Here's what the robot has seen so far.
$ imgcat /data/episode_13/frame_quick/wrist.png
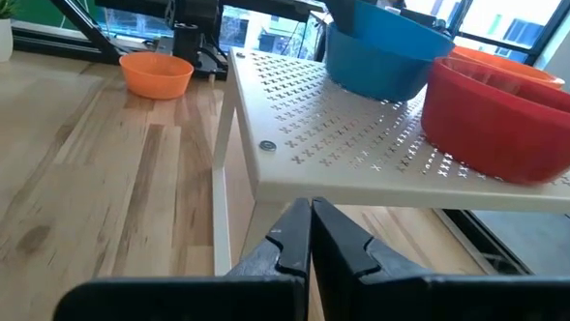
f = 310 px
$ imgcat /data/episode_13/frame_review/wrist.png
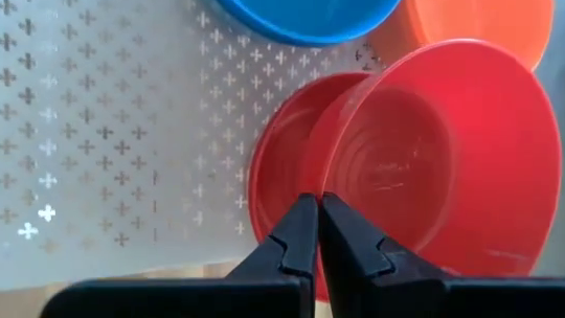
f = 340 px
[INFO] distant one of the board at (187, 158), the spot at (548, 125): The board at (187, 158).
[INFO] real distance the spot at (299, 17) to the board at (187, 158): 0.11 metres.
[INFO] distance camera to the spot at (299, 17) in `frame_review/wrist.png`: 0.21 metres.
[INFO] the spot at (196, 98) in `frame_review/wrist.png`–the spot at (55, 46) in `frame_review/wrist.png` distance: 0.07 metres.
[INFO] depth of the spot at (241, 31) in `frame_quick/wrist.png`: 3.02 metres.
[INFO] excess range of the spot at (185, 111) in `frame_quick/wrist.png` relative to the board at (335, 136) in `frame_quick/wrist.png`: 0.31 metres.
